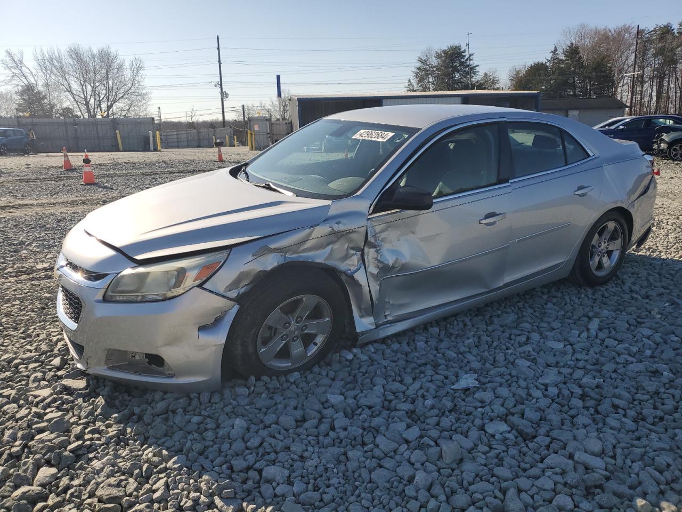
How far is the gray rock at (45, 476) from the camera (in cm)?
262.3
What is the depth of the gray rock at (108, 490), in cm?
251.6
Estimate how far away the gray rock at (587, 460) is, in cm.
268.4
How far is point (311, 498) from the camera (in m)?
2.504
